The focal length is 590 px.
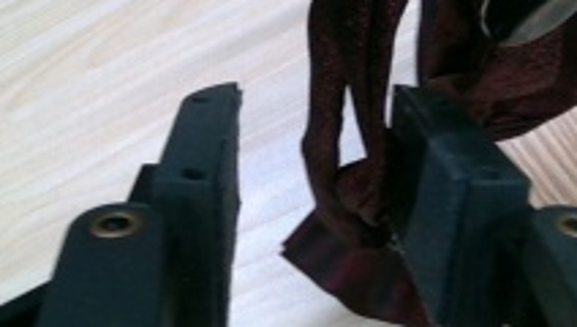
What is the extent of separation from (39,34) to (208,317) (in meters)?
0.283

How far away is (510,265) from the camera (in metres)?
0.084

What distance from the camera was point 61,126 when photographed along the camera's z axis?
0.297m

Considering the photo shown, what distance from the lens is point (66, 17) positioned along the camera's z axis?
0.321m

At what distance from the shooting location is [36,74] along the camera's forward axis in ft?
1.022

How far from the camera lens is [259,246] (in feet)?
0.835

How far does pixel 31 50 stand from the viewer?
318 mm

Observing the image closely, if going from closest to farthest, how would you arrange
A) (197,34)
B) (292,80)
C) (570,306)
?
(570,306), (292,80), (197,34)

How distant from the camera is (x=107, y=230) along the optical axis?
7.4cm

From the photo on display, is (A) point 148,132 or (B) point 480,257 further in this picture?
(A) point 148,132

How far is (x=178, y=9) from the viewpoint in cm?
30.7

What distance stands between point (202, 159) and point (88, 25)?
0.260 metres

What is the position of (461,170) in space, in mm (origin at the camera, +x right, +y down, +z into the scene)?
(24, 1, 83)

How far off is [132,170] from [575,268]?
23.7 cm

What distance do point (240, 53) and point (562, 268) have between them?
0.237 m

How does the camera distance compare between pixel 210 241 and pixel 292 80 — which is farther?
pixel 292 80

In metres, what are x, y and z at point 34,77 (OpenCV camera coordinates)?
(-0.136, -0.046, 0.311)
